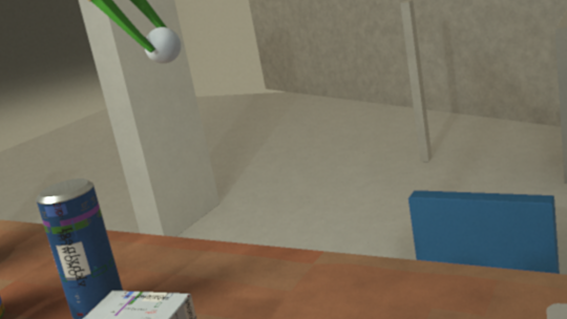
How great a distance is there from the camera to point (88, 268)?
22.94 inches

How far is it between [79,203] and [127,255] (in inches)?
7.23

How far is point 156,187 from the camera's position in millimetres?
2826

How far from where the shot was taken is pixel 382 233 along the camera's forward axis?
102.38 inches

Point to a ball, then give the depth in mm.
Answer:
(164, 45), 695 mm

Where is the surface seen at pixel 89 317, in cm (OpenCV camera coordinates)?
(-15.2, 12.4, 48.7)

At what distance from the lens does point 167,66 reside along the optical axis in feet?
9.415

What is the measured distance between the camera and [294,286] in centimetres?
59.8

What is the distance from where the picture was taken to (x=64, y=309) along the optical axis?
64.0 cm

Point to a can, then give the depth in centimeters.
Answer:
[79, 243], 57.4 centimeters

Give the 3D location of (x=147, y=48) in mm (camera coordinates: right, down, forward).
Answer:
(-155, -127, 688)

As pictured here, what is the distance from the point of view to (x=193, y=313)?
49.7cm

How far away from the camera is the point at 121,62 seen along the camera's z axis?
2.615 metres
